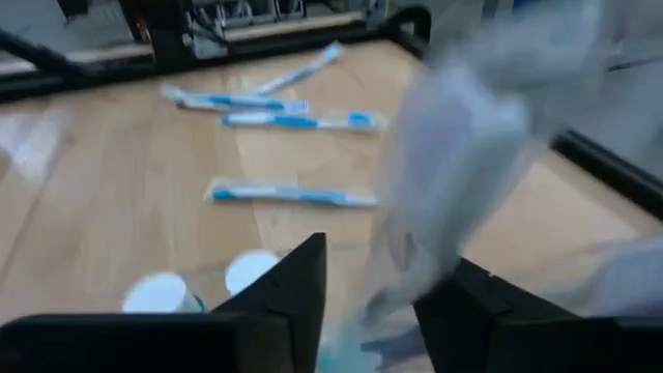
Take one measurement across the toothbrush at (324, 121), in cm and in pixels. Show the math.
Physical span ≈ 19.5 cm
Edge pixels: (222, 121), (385, 121)
Span in the image = 385 − 222 = 163 px
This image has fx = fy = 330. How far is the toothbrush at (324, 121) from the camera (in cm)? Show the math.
Distance from the camera = focal length × physical span / span in the image = 330 × 19.5 / 163 = 39.5 cm
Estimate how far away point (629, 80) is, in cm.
221.0
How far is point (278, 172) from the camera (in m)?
0.33
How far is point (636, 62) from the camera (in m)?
2.41
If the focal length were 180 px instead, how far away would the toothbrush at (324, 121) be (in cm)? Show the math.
Distance from the camera = focal length × physical span / span in the image = 180 × 19.5 / 163 = 21.5 cm
